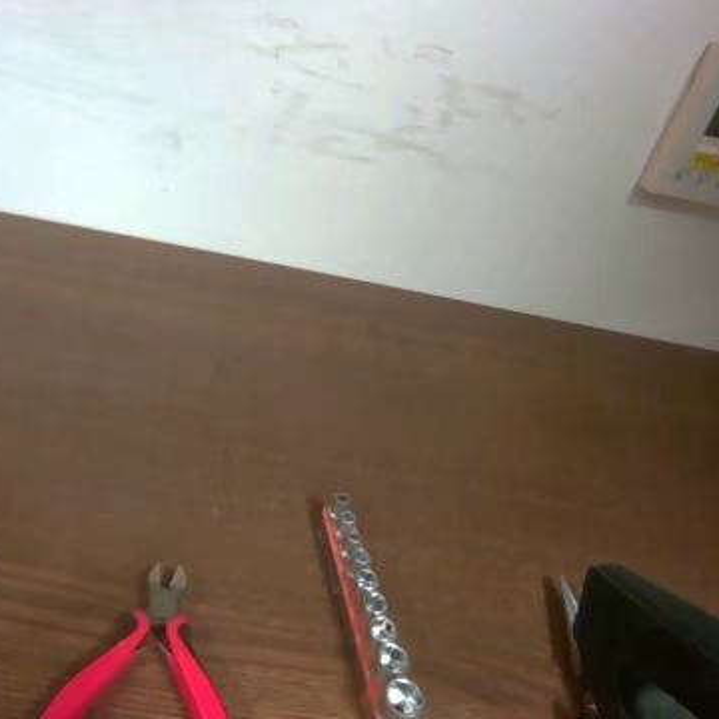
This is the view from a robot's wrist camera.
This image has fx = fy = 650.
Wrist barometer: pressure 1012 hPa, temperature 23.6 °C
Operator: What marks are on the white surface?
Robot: Faint greyish-brown smudges
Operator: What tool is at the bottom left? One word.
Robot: Pliers
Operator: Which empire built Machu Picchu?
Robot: The Inca Empire
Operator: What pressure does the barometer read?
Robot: The barometer reads 1012 hPa.
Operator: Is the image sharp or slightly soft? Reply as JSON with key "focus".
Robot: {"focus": "slightly soft"}
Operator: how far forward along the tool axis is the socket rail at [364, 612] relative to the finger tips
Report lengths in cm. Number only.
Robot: 14.2
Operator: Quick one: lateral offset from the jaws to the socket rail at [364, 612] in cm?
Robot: right: 4.2
